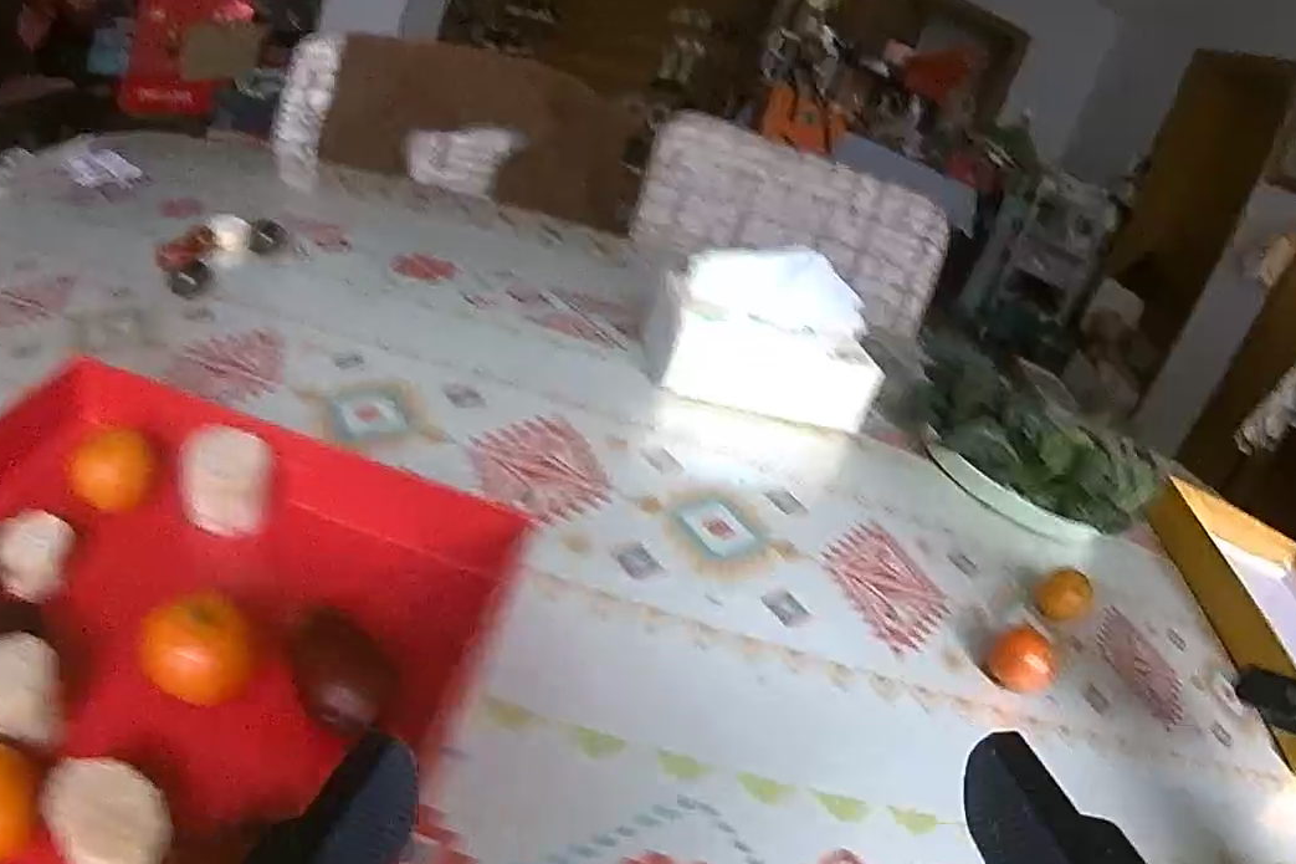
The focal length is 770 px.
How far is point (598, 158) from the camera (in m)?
0.876
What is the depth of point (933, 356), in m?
0.555
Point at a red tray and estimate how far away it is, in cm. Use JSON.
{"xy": [410, 557], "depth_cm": 28.3}
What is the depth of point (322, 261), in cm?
47.4
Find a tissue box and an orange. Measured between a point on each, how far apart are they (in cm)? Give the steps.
Tissue box: pixel (707, 354), depth ≈ 44.7 cm
Orange: pixel (196, 647), depth ≈ 18.5 cm
Gap in the image plane ≈ 20.4 cm
Depth gap = 44.7 − 18.5 = 26.2 cm
Straight-line distance = √(gap in the image plane² + depth gap²) = √(20.4² + 26.2²) = 33.2 cm
